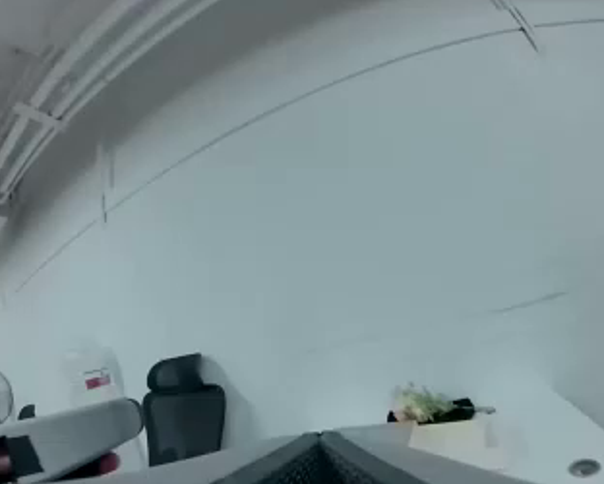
<question>Can you tell how far the spot at pixel (262, 153) is from the camera? (in metres) Use a full sentence.</question>
<answer>In camera coordinates, the spot at pixel (262, 153) has a depth of 1.37 meters.</answer>
<question>Say which is nearer to the lens: the spot at pixel (577, 386) or the spot at pixel (132, 390). Use a full sentence.</question>
<answer>Weighing the spot at pixel (577, 386) against the spot at pixel (132, 390) for camera distance, the nearer is the spot at pixel (577, 386).</answer>
<question>What distance is the spot at pixel (177, 70) from the camera at? (in metres) Use a full sentence.</question>
<answer>The estimated depth of the spot at pixel (177, 70) from the camera is 1.81 meters.</answer>
